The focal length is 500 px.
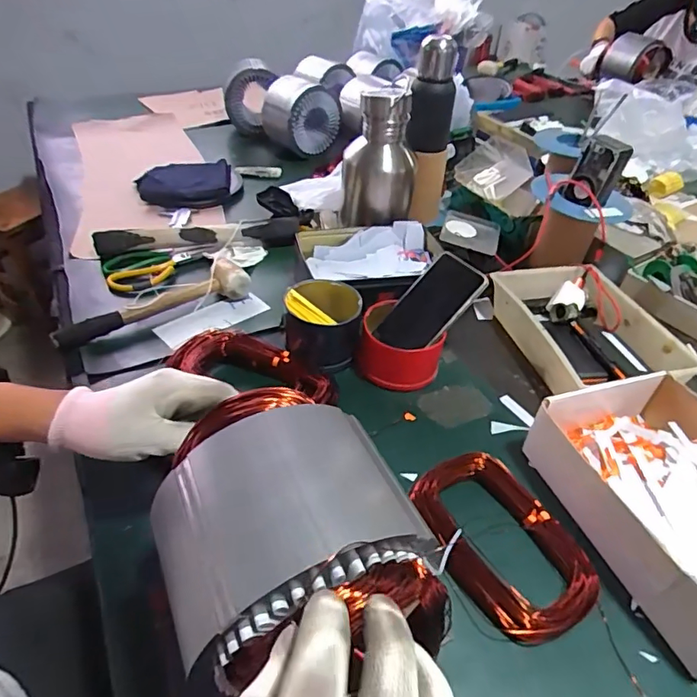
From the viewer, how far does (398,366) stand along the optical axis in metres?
0.62

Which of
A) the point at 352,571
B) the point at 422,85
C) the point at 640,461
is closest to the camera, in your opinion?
the point at 352,571

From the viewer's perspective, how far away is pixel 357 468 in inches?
11.75

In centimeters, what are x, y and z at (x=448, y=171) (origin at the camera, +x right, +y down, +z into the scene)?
(22.2, -39.3, 111.1)

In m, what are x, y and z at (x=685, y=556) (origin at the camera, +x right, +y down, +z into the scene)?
(0.300, 0.185, 0.445)

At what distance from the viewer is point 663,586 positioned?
0.40 m

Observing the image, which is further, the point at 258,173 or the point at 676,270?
the point at 258,173

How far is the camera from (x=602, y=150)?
0.73 metres

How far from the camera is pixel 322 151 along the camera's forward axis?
1.24 meters

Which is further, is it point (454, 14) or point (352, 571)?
point (454, 14)

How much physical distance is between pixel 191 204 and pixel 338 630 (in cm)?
92.9

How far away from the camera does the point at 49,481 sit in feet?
4.17

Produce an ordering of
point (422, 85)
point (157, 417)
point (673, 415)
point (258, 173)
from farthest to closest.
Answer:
point (258, 173), point (422, 85), point (673, 415), point (157, 417)

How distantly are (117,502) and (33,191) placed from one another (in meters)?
1.62

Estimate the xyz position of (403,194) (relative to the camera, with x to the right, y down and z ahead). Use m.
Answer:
(0.096, -0.267, 0.870)

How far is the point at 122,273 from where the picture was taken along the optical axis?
30.35 inches

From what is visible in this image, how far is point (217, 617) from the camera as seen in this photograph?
24.2 cm

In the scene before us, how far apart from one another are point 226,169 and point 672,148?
107.0 cm

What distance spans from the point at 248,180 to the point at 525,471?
871 mm

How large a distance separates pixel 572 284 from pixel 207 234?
58.9 centimetres

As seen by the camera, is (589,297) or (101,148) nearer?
(589,297)

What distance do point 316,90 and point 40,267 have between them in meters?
1.26

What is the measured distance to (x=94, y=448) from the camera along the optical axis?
15.68 inches
